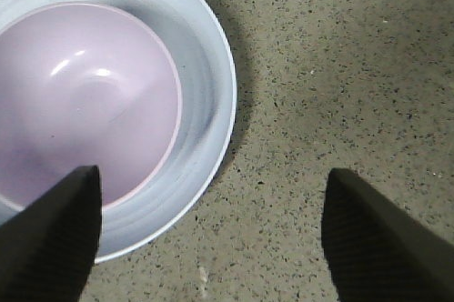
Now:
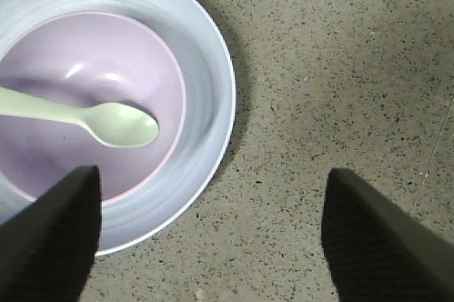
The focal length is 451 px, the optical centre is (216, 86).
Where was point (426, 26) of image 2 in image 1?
[443, 14]
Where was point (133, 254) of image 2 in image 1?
[129, 258]
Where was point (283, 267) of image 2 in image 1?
[286, 273]
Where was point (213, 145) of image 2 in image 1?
[212, 146]
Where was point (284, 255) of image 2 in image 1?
[287, 259]
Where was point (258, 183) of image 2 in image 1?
[261, 184]
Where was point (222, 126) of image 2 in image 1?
[222, 124]
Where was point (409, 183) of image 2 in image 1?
[422, 184]
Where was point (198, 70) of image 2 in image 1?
[197, 63]
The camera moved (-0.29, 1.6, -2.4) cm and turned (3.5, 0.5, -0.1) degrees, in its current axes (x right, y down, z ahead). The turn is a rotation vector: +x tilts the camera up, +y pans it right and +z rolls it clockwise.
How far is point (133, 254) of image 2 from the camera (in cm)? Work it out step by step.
In image 1: (129, 258)
Lens distortion: small
Without the rotation = (129, 258) rotated by (-3.5, -0.5, 0.1) degrees = (122, 291)
Shift in y = 291 - 254 = 37 px
Pixels from centre = 291 - 86 = 205 px
Depth = (focal length × move down - pixels from centre × move ahead) / shift = (451 × 1.6 - 205 × (-2.4)) / 37 = (721.6 - (-492)) / 37 = 1213.6 / 37 = 32.8 cm
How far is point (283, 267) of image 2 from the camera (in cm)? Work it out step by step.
In image 1: (286, 273)
Lens distortion: small
Without the rotation = (286, 273) rotated by (-3.5, -0.5, 0.1) degrees = (284, 306)
Shift in y = 306 - 267 = 39 px
Pixels from centre = 306 - 86 = 220 px
Depth = (focal length × move down - pixels from centre × move ahead) / shift = (451 × 1.6 - 220 × (-2.4)) / 39 = (721.6 - (-528)) / 39 = 1249.6 / 39 = 32.0 cm
